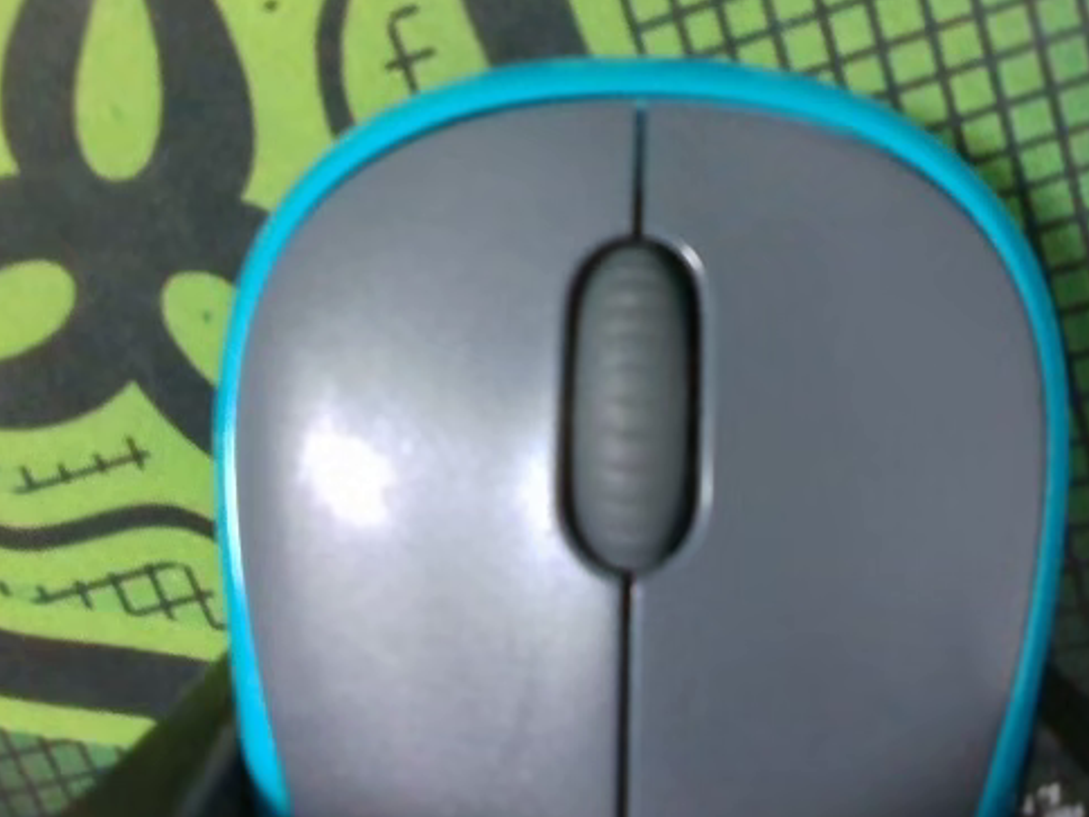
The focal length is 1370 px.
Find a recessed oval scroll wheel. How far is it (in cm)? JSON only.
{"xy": [633, 489], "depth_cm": 8.8}
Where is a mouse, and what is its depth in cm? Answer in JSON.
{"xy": [642, 410], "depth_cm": 8.8}
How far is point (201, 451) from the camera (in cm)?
12.5
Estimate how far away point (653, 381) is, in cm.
8.8
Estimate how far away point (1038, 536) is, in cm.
8.9
